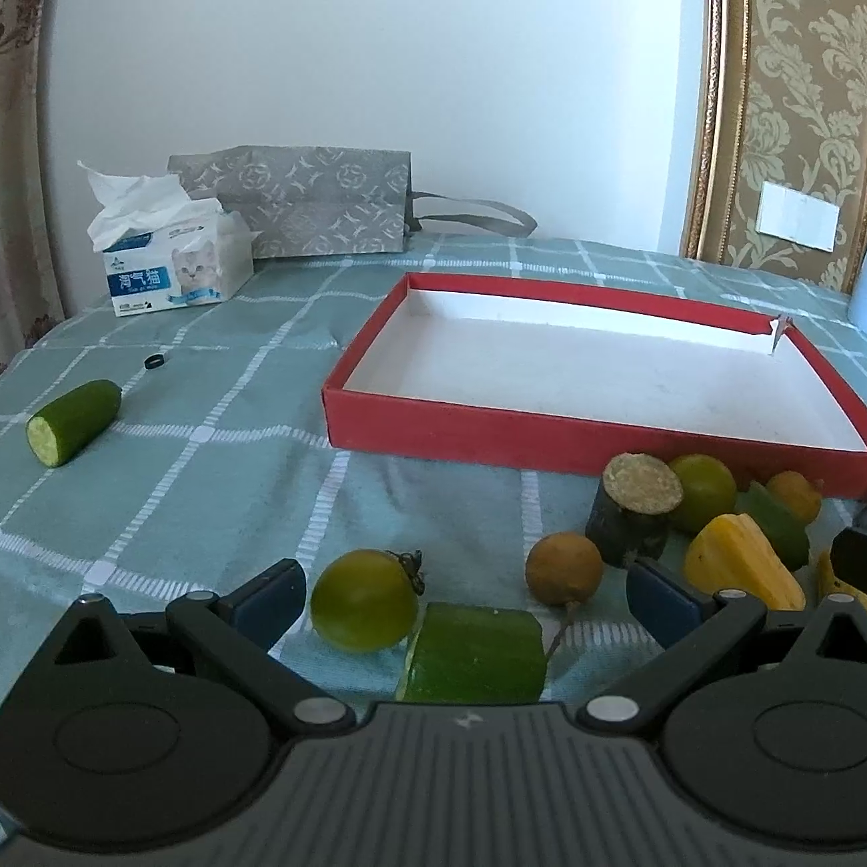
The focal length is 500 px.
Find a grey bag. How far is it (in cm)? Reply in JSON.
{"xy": [311, 200], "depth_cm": 48.4}
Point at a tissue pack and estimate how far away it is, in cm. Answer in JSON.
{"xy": [189, 263], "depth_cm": 37.9}
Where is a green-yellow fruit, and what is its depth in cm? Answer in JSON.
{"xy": [363, 603], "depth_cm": 14.1}
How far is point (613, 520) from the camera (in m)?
0.181
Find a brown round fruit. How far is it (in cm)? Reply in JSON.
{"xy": [563, 570], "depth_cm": 16.9}
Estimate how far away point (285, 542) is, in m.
0.193
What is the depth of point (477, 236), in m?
0.622
